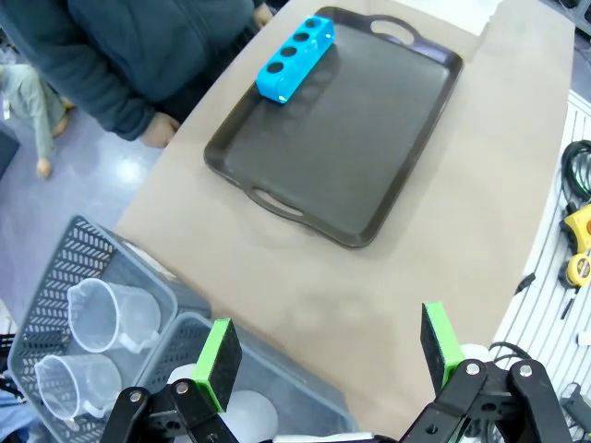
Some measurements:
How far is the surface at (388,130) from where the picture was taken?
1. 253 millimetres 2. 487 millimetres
2
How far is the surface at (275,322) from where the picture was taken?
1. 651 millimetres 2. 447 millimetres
2
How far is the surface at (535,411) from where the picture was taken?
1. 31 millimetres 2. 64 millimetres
2
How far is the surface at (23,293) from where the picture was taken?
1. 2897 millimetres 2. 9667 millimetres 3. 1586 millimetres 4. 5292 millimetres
3
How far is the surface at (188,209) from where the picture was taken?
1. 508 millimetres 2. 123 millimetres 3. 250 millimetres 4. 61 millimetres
1
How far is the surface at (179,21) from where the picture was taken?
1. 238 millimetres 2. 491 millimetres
2
